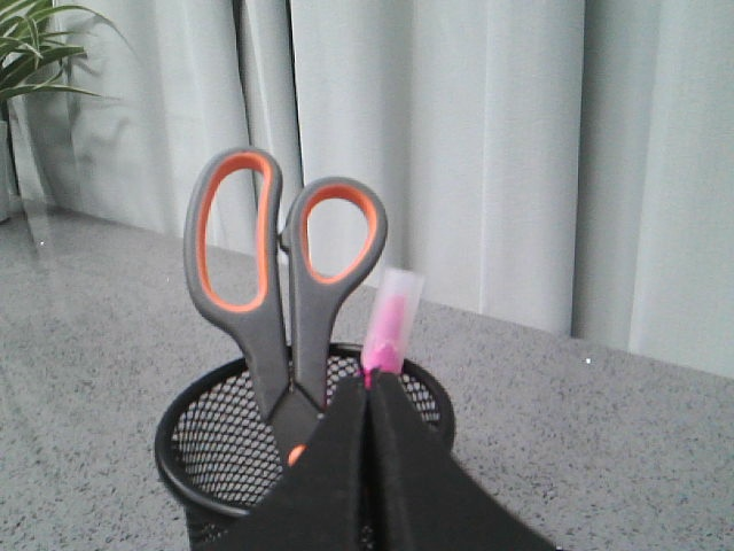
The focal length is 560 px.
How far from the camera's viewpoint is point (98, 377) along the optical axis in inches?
15.05

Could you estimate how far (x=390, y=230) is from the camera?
53.3cm

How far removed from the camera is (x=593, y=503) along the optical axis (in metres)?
0.271

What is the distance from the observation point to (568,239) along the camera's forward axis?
0.429 meters

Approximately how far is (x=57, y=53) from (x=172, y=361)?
0.500 metres

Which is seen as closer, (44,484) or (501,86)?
(44,484)

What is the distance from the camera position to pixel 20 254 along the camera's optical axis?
656 millimetres

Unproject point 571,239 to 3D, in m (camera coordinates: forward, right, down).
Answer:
(0.430, 0.153, -0.019)

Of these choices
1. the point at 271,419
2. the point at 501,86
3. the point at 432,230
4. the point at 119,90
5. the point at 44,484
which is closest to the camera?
the point at 271,419

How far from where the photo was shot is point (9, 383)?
0.375 meters

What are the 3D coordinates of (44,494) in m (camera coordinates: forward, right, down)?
(0.275, -0.159, 0.112)

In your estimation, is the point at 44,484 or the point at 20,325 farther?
the point at 20,325

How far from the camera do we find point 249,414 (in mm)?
197

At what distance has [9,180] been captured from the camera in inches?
34.58

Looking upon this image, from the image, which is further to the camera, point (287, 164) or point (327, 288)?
point (287, 164)

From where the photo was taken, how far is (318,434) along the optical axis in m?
0.088

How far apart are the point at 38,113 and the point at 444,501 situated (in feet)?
2.961

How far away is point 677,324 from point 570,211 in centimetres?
10.7

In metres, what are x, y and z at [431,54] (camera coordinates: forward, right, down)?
(0.482, 0.052, -0.179)

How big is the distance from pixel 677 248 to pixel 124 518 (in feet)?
1.192

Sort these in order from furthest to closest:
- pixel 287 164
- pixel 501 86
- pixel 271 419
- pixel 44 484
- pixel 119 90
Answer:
1. pixel 119 90
2. pixel 287 164
3. pixel 501 86
4. pixel 44 484
5. pixel 271 419

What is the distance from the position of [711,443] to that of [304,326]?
0.249 meters

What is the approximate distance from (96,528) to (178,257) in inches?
16.18
